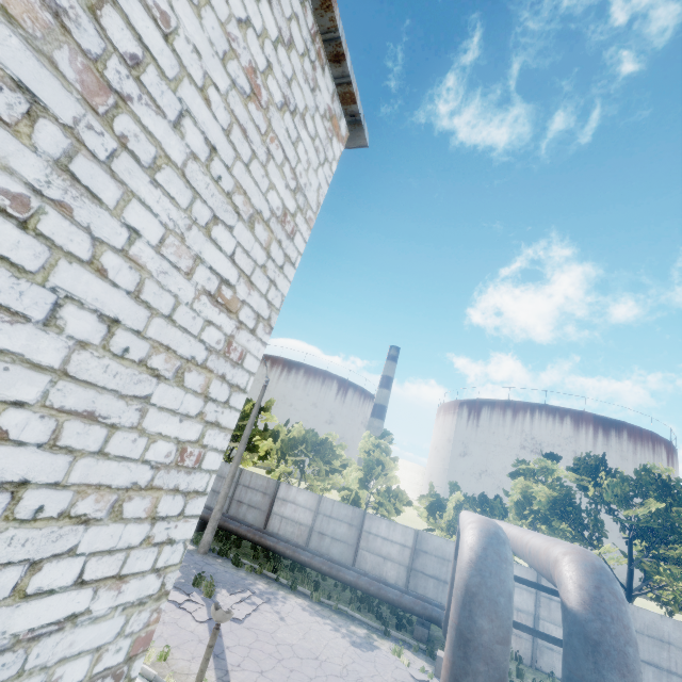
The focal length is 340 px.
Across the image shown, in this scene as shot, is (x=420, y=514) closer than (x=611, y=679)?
No

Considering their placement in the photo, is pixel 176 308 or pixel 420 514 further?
pixel 420 514

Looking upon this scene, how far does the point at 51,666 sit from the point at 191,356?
2679mm

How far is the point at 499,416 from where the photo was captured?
78.4 meters

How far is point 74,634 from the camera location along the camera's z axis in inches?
112

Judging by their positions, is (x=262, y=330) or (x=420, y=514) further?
(x=420, y=514)

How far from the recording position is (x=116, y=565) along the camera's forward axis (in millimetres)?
3117

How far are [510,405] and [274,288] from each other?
8442 cm

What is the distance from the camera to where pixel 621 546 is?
2456 inches

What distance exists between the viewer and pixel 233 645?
390 inches

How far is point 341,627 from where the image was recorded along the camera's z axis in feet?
43.2

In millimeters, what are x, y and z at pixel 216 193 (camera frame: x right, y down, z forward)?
(-1307, -1554, 3590)

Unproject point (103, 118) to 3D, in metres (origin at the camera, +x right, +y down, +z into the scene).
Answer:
(-1.75, -1.64, 2.51)

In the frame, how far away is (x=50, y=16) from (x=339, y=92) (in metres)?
4.42

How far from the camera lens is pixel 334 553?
62.4 ft

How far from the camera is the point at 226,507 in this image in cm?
2192

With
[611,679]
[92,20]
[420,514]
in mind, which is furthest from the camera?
[420,514]

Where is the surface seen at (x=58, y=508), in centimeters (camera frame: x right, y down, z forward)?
(-215, 128, 259)

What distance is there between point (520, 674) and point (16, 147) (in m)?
20.4

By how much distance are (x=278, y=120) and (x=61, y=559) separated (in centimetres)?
502

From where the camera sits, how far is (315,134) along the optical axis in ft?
17.1

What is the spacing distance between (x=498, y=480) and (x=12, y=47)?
84.8m

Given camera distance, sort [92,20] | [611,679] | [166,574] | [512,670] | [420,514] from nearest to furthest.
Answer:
[92,20]
[611,679]
[166,574]
[512,670]
[420,514]
